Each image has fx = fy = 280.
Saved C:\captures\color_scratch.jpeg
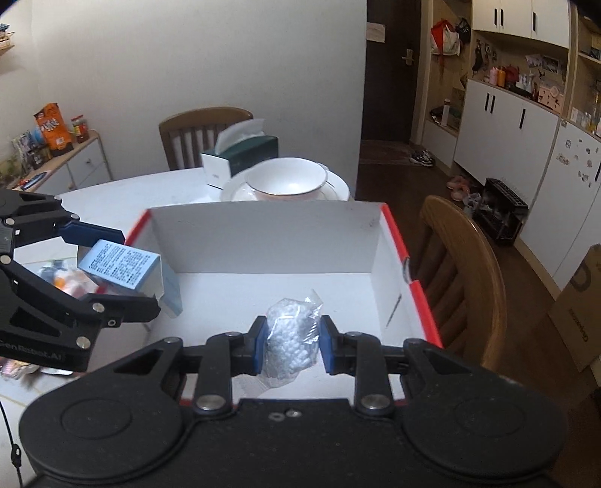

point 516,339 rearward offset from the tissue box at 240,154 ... 53.5 centimetres
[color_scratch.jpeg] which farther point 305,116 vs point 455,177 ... Point 455,177
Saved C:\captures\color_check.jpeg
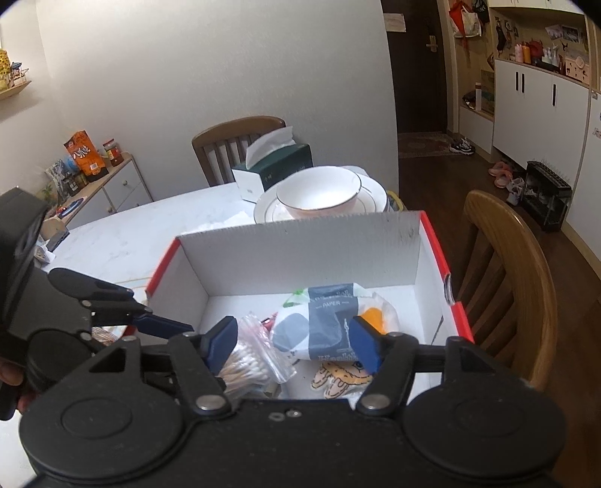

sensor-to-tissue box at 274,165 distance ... 50.1 centimetres
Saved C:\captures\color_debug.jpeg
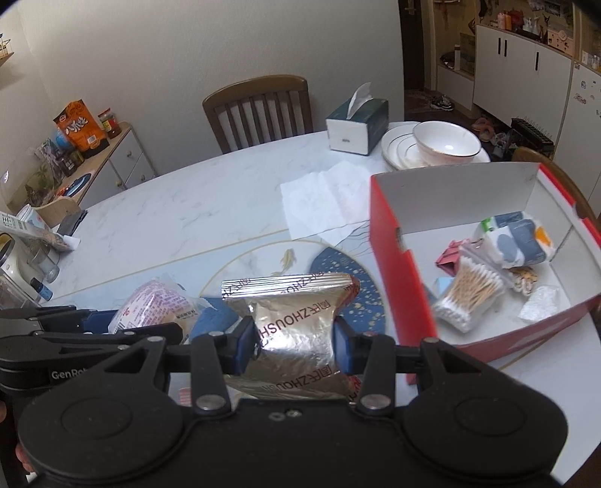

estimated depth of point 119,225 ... 53.3 centimetres
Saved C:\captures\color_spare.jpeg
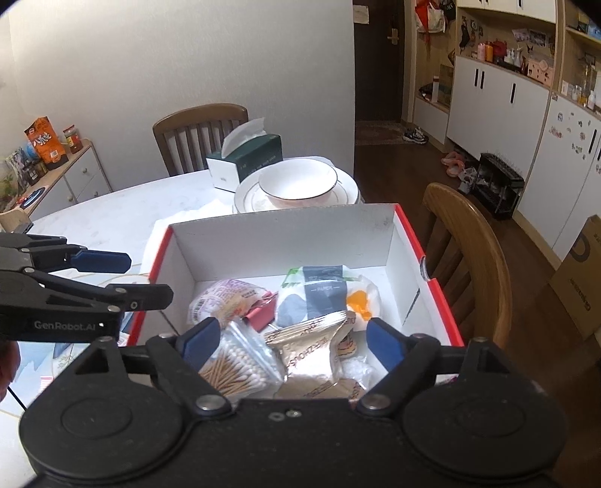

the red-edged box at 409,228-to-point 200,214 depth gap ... 22.2 centimetres
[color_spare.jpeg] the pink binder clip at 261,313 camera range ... 32.3 centimetres
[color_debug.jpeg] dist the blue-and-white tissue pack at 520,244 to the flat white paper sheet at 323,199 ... 30.2 centimetres
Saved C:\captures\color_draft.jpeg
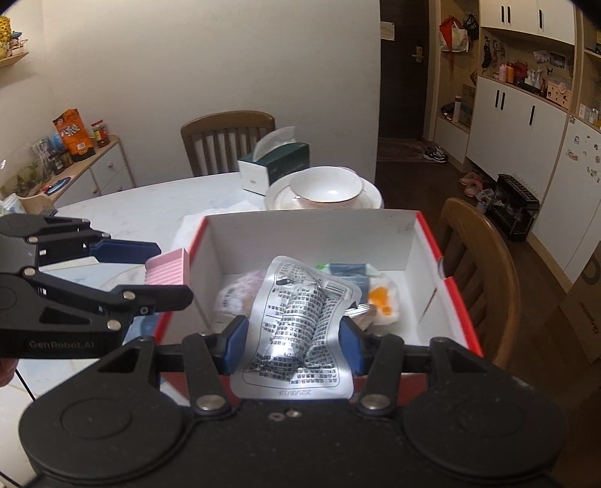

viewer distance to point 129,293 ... 13.5 centimetres
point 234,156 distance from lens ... 126.2 centimetres
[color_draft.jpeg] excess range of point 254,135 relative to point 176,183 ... 49.9 centimetres
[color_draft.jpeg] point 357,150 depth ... 130.2 centimetres
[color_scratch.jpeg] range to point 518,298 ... 121.5 centimetres
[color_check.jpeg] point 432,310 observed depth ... 23.6 centimetres
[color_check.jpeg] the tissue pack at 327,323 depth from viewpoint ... 22.9 centimetres
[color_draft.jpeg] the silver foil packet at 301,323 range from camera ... 14.8 centimetres
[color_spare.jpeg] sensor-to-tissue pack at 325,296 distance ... 28.0 centimetres
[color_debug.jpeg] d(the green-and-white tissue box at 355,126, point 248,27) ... 81.0 centimetres
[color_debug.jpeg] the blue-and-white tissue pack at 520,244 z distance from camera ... 24.6 centimetres
